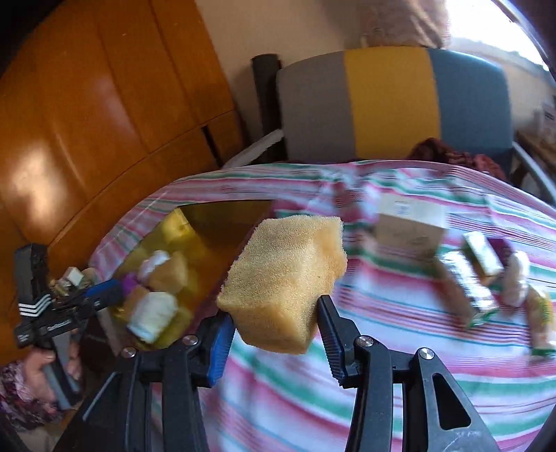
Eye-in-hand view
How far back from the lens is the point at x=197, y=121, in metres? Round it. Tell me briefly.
The range from the camera to the point at x=197, y=121 is 1.09 metres.
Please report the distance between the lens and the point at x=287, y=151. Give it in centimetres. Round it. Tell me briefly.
The point at x=287, y=151 appears at a camera distance of 106 centimetres.
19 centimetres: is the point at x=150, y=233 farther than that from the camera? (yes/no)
yes
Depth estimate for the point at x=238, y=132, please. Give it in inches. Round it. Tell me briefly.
The estimated depth of the point at x=238, y=132 from the camera is 54 inches.
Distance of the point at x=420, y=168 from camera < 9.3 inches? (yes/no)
no
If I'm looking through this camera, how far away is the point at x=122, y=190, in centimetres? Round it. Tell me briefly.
Measured from the camera, the point at x=122, y=190 is 82 centimetres away.
